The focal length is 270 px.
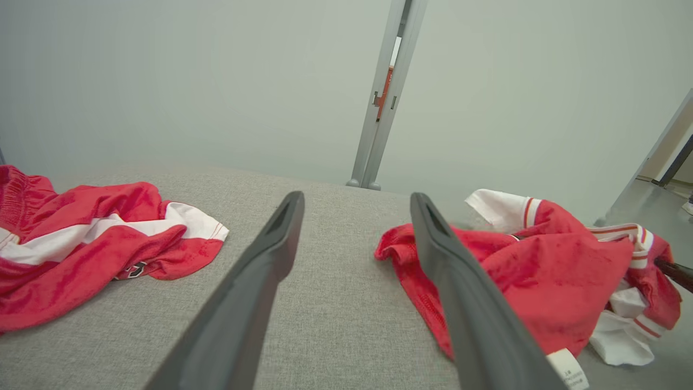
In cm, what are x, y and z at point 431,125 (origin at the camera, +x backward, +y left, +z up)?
(-74.6, -24.1, 17.0)

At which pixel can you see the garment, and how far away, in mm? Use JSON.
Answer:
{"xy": [531, 271], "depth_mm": 261}

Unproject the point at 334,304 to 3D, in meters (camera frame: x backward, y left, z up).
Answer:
(-0.240, 0.011, -0.109)

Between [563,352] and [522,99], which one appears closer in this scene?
[563,352]

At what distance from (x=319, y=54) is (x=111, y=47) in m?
0.474

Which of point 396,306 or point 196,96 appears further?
point 196,96

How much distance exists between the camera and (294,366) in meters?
0.189

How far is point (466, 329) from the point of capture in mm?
61

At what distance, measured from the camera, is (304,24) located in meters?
0.600

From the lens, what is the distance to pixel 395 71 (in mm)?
669

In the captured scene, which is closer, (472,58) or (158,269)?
(158,269)

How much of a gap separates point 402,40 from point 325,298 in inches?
24.57

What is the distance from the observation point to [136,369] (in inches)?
6.60

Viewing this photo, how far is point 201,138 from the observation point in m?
0.696

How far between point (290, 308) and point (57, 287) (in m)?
0.178

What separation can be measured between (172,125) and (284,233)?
2.454ft

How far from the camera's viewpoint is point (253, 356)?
6.1cm

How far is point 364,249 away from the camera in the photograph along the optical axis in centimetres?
31.1
